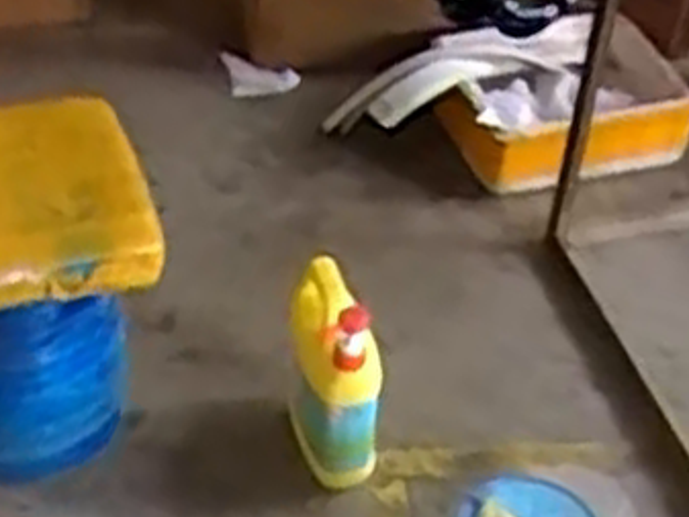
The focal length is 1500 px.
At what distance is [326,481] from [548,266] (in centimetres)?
38.3

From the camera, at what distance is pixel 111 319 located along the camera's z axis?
4.611ft

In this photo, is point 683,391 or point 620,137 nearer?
point 683,391

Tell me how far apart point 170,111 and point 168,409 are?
392mm

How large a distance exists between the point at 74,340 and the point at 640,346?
0.636 metres

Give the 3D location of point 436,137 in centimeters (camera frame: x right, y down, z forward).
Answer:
(10.5, -13.9, 175.6)

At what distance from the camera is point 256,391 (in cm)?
158.8

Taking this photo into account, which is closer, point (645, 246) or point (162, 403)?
point (162, 403)

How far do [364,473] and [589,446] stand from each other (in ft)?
0.787

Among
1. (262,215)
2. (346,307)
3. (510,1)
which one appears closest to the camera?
(510,1)

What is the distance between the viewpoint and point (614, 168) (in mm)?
1815

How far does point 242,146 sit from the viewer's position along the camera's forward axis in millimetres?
1780

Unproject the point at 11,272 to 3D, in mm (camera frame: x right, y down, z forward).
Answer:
(-285, 12, 1272)

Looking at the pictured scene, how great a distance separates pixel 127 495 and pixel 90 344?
6.12 inches

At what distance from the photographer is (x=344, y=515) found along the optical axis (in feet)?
4.946

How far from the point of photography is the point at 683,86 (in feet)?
5.841

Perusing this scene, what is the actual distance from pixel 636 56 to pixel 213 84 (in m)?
0.493

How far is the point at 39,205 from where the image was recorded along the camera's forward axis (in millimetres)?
1323

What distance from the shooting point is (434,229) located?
171.6cm

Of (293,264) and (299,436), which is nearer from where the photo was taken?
(299,436)

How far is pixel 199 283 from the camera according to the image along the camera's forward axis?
1.661m

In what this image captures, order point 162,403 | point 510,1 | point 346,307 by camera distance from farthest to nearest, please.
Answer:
point 162,403, point 346,307, point 510,1

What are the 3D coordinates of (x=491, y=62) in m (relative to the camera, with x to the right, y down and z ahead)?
(0.166, -0.223, 1.739)
